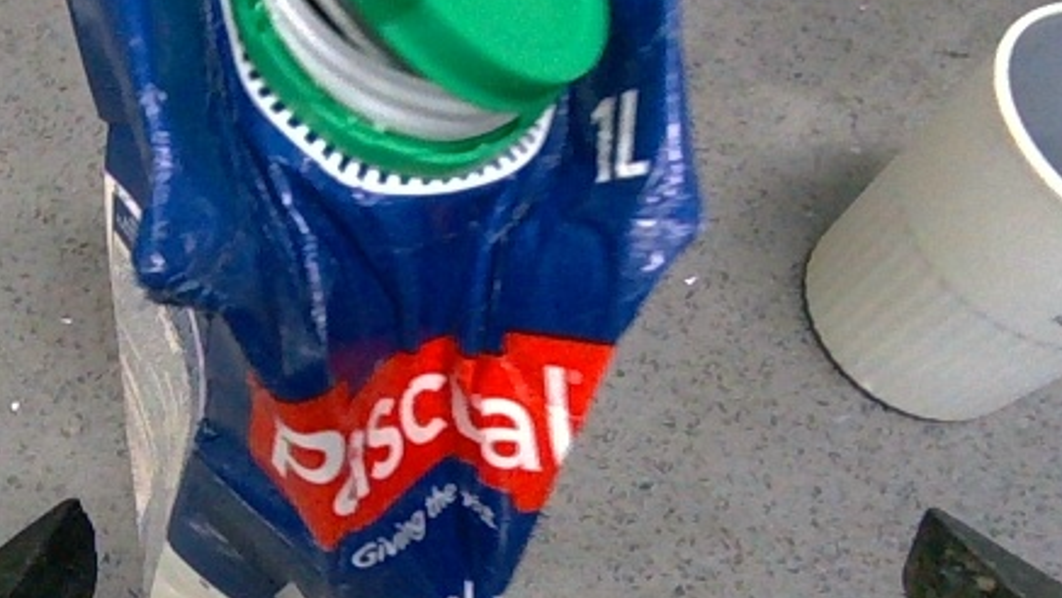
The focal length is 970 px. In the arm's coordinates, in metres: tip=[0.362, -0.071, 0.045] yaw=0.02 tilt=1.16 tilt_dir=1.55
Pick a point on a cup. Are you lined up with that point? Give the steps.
Cup: pixel (1012, 251)
Going straight down, the gripper lands at: (500, 541)
Error right in the picture ≈ 0.141 m
Error up in the picture ≈ 0.113 m
Picture right, in the arm's axes = (cos(yaw), sin(yaw)) = (cos(0.02), sin(0.02)) = (1.000, 0.020)
Picture up, in the arm's axes = (-sin(yaw), cos(yaw)) = (-0.020, 1.000)
Move = error right × picture right + error up × picture up = 0.141 × (1.000, 0.020) + 0.113 × (-0.020, 1.000) = (0.139, 0.116) m
Target = tip + move = (0.362, -0.071) + (0.139, 0.116) = (0.501, 0.045) m
Distance to move = √(0.139² + 0.116²) = 0.181 m
Lined up (within 0.02 m)? 0.181 ≥ 0.02, so no
